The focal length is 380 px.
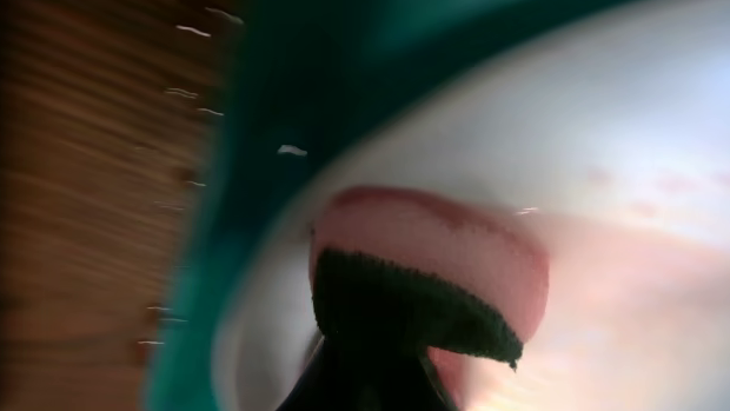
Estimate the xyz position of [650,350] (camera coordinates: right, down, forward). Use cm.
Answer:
(7.9, 4.0, 10.6)

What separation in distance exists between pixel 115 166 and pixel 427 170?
0.069m

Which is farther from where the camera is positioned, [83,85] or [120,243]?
[120,243]

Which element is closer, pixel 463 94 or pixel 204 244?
pixel 463 94

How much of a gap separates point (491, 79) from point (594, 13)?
0.062 ft

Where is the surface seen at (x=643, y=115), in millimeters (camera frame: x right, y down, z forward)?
(53, -17, 72)

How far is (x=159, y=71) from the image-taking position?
0.072m

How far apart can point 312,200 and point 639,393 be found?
0.117 meters

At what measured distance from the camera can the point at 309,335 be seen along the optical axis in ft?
0.335

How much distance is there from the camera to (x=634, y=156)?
0.250ft

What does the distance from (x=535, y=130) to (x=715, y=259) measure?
0.056m

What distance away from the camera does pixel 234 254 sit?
0.093 metres

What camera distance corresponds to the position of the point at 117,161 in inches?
3.28

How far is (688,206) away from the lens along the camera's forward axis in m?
0.081

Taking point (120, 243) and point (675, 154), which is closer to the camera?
point (675, 154)

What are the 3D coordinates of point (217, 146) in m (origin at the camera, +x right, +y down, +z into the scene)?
(-0.031, -0.012, 0.080)

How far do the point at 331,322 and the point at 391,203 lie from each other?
2.8 centimetres

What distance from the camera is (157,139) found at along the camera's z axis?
80mm

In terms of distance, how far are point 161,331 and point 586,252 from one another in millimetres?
117

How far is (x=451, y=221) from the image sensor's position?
0.084 meters

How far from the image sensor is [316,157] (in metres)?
0.080
